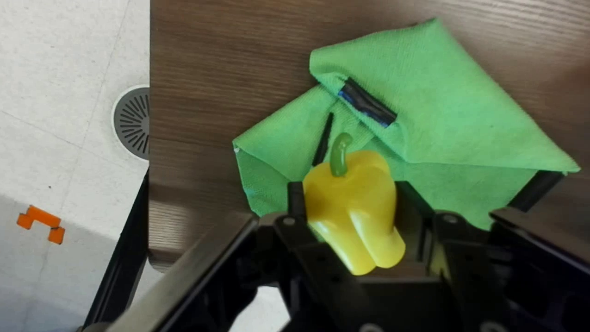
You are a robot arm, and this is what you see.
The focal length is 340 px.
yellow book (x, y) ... yellow book not found
camera range to the short green stem ... 157mm
